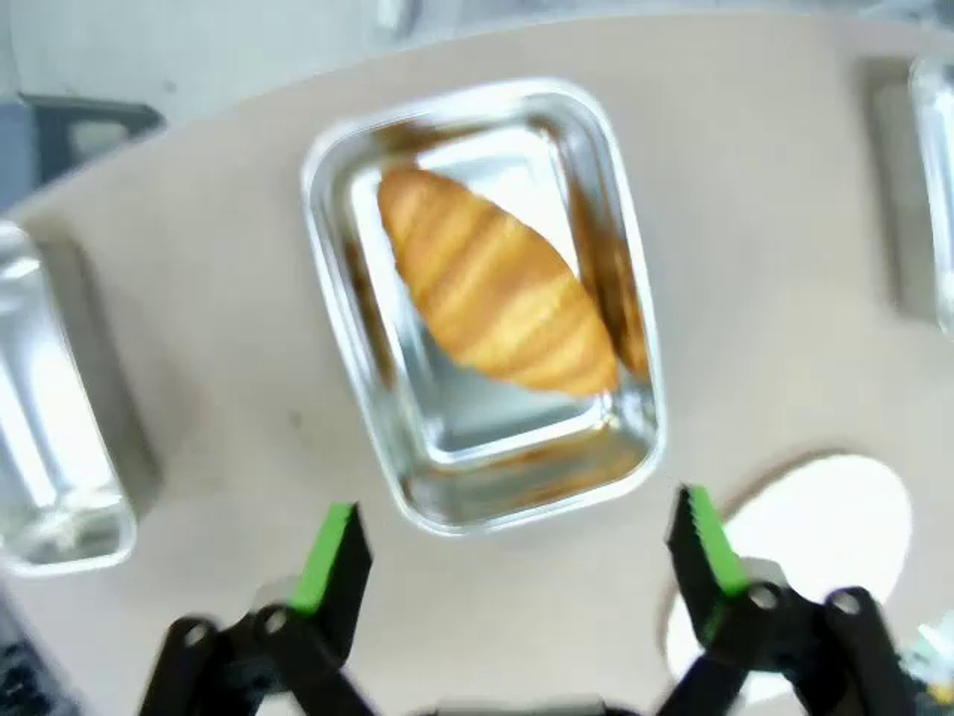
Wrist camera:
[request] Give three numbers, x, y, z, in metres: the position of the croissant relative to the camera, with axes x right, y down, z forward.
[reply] [0.012, -0.025, 0.225]
